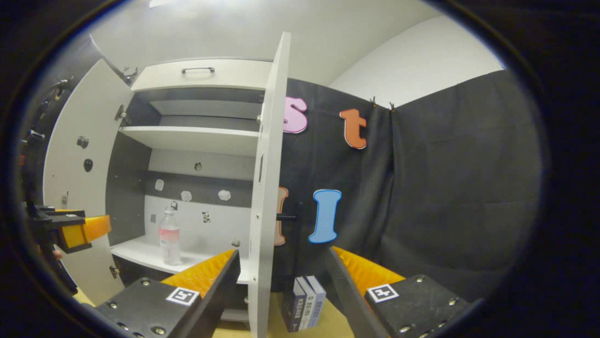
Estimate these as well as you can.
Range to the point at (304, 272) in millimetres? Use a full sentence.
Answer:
From the viewpoint of this photo, the point at (304, 272) is 786 millimetres away.
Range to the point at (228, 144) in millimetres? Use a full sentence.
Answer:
From the viewpoint of this photo, the point at (228, 144) is 539 millimetres away.
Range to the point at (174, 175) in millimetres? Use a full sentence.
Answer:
From the viewpoint of this photo, the point at (174, 175) is 576 millimetres away.
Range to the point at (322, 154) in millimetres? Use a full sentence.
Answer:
From the viewpoint of this photo, the point at (322, 154) is 904 millimetres away.
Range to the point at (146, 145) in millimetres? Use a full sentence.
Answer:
From the viewpoint of this photo, the point at (146, 145) is 495 millimetres away.
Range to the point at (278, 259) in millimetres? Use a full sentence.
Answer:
From the viewpoint of this photo, the point at (278, 259) is 746 millimetres away.
